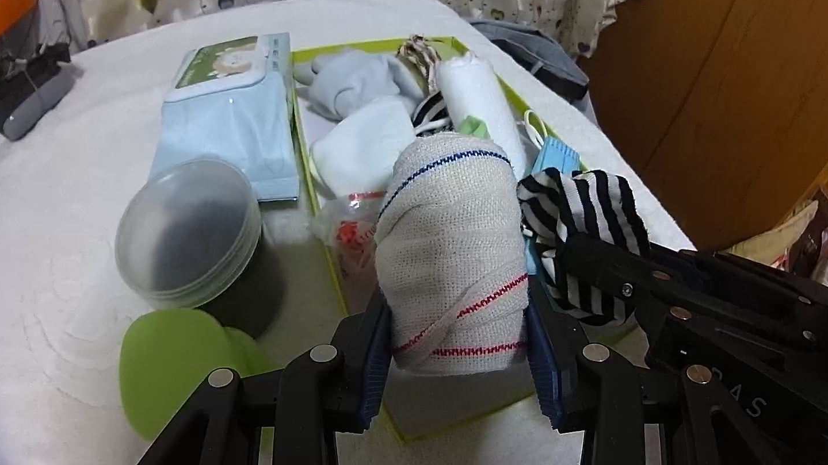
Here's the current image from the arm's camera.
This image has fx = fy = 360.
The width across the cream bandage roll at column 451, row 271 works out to 4.3 centimeters.
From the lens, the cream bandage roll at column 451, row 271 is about 9.0 centimeters away.
